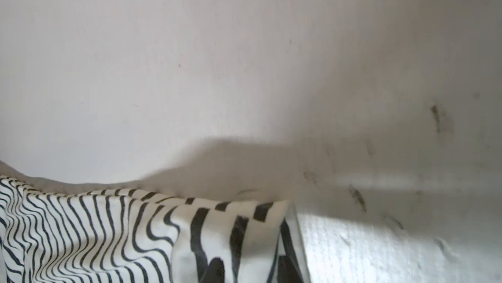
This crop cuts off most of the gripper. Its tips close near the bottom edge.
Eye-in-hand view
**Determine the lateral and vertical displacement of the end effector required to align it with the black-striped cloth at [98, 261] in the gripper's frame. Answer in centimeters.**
12.0 left / 9.1 down

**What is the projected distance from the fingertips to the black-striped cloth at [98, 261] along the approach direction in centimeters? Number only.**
7.4

